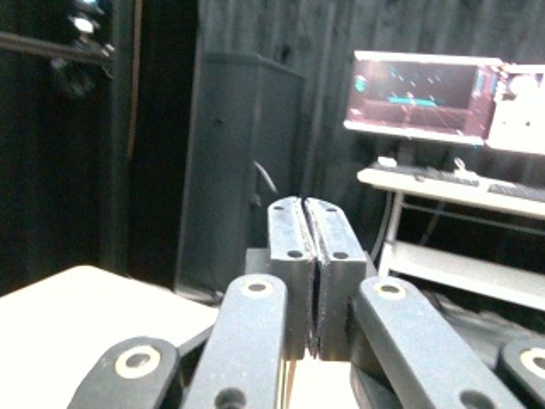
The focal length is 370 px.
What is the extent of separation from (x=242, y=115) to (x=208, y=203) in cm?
42.4

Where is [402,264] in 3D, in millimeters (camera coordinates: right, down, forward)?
(614, 285, 1746)

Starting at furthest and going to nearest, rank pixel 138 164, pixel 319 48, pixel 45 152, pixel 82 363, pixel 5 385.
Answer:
pixel 319 48 > pixel 138 164 > pixel 45 152 > pixel 82 363 > pixel 5 385

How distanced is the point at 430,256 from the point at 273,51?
55.25 inches

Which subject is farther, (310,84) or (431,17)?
(310,84)

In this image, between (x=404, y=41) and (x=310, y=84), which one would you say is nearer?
(x=404, y=41)

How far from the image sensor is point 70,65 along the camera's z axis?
1296 mm

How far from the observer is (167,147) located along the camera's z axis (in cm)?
147.7

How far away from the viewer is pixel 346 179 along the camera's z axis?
2051mm

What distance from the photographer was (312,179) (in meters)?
2.147

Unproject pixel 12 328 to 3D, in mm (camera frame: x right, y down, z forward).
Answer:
(-362, 172, 509)

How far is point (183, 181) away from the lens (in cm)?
149.1

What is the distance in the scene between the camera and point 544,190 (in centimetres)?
146.2

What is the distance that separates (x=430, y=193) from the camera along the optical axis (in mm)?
1309

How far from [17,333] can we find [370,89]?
5.306 feet

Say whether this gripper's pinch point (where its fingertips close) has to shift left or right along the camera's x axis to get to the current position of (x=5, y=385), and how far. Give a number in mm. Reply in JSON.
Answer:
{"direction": "left", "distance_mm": 309}

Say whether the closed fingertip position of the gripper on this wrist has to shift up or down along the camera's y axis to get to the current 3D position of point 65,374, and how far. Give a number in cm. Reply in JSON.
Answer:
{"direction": "down", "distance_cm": 19.7}

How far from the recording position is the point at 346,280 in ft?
0.256

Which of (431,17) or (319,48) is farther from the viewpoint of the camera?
(319,48)

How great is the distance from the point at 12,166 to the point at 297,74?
4.368 ft

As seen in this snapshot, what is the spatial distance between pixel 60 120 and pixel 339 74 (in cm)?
137.2

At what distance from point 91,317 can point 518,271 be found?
172.2cm

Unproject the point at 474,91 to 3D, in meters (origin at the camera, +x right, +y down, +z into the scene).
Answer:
(0.843, -0.474, 1.542)

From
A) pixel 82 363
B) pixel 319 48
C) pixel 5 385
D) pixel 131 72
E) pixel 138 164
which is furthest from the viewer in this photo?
pixel 319 48

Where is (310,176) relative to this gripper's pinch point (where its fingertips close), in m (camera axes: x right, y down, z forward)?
(0.213, -0.169, 2.035)

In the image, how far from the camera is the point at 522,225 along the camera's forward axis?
5.463 feet

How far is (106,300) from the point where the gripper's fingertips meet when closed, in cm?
58.3
